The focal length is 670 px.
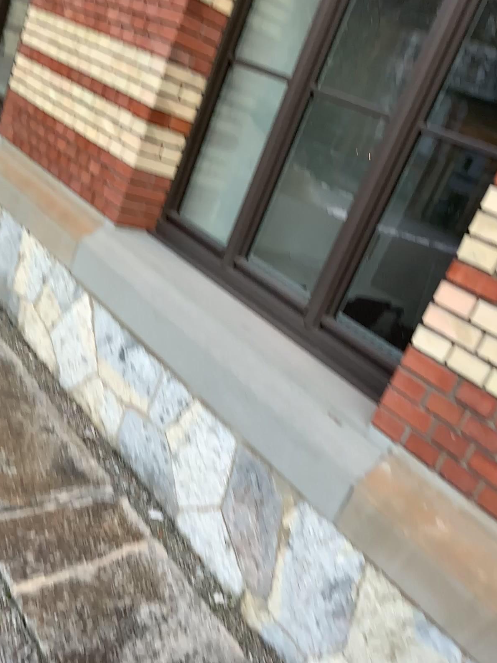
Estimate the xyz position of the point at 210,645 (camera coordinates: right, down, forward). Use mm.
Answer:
(-124, 1007, 2141)

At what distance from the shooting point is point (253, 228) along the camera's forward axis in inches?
116

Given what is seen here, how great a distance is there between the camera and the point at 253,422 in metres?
2.34

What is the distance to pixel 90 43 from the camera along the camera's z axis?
3456mm

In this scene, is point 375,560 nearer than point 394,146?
Yes

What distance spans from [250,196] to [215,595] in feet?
5.23

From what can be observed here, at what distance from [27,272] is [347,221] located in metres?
1.95

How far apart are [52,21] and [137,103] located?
43.1 inches

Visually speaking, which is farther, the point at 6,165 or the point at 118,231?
the point at 6,165

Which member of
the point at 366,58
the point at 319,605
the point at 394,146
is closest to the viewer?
the point at 319,605

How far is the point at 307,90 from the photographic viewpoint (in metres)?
2.71

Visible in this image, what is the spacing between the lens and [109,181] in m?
3.27

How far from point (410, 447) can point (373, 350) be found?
55 centimetres

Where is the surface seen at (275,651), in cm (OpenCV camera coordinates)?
(9, 105, 219)

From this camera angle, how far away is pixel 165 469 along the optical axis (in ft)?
8.82

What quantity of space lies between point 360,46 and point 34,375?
314cm

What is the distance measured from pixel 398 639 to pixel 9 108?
12.3 feet

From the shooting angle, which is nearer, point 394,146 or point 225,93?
point 394,146

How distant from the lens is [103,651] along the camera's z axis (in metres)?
1.97

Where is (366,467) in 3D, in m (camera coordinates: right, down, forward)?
(0.36, 0.41, 2.04)

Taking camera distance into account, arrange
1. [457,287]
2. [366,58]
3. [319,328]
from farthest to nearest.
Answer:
[366,58] > [319,328] > [457,287]

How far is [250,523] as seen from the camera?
2334 mm

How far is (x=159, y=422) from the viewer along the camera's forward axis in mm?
2717
